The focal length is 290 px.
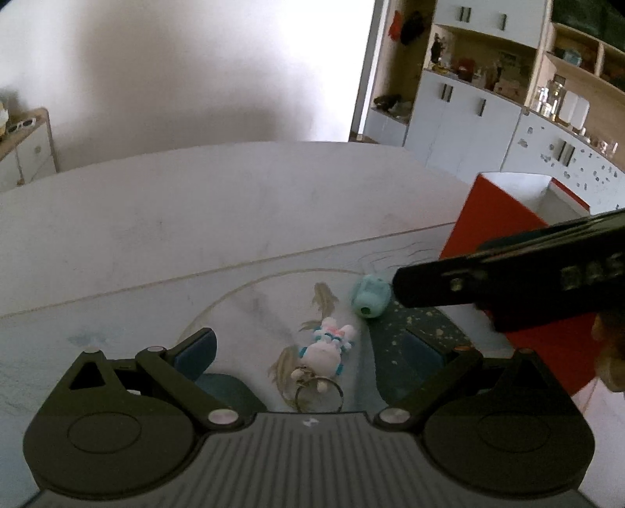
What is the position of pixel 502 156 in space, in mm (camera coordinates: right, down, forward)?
(1372, -719, 1643)

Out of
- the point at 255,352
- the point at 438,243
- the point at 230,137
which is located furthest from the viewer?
the point at 230,137

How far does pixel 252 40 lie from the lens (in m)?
0.82

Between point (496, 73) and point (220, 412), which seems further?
point (496, 73)

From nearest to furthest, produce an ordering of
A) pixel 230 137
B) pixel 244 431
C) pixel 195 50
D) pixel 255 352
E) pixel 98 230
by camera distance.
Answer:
pixel 244 431, pixel 255 352, pixel 98 230, pixel 195 50, pixel 230 137

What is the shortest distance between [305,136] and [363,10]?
648mm

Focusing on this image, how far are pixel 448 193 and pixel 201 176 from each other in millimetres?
380

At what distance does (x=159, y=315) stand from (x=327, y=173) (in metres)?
0.30

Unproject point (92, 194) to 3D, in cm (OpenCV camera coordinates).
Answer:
(-29.5, -8.5, 30.7)

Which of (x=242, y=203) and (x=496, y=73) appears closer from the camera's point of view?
(x=242, y=203)

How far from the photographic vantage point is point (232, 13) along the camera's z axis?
2.384 feet

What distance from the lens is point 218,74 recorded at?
877mm

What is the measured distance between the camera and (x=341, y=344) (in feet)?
0.61

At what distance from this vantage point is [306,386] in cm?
16.6

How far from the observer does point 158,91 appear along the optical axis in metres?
0.82

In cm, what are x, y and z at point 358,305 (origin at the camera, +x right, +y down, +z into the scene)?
(3.7, 3.6, 21.5)

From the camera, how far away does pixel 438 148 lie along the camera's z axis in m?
2.16

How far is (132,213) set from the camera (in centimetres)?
28.7

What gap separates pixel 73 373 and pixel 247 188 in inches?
12.29

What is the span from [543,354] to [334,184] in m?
0.32

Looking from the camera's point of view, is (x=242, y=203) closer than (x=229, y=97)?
Yes

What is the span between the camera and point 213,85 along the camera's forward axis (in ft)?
2.96

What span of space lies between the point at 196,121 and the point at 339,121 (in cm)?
63.5
